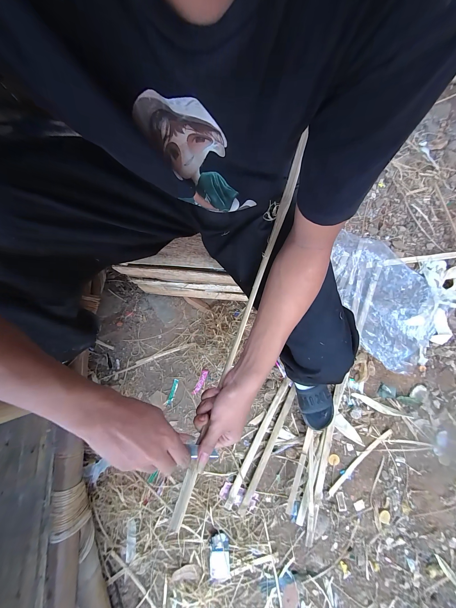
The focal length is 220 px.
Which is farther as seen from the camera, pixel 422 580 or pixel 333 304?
pixel 422 580

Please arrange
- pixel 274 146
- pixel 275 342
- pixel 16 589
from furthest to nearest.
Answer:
pixel 16 589 > pixel 275 342 > pixel 274 146

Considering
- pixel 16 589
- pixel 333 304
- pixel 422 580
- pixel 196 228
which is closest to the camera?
pixel 333 304

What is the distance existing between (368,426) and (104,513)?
36.20 inches

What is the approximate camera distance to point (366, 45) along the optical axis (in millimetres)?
137

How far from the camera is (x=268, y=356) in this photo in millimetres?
315

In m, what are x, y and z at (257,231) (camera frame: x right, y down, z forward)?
(0.055, -0.137, 0.417)

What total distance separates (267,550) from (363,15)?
1117 mm

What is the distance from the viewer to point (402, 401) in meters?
0.777

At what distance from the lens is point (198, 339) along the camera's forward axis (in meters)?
0.829

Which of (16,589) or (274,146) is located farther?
(16,589)

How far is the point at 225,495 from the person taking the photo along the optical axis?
2.383 ft

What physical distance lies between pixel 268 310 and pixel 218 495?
738 mm

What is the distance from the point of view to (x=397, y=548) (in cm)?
71.4

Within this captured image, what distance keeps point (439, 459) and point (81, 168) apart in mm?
1207

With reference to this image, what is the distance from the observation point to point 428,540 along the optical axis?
0.706m

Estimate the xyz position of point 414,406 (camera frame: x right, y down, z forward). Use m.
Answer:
(0.652, 0.358, 0.775)

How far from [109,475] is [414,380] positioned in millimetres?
1085

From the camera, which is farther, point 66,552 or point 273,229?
point 66,552

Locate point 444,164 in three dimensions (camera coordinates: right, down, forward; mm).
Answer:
(930, -597, 952)

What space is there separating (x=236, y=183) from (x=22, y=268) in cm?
29.9

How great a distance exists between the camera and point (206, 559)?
2.279 feet

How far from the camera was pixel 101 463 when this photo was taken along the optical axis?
73.6 cm
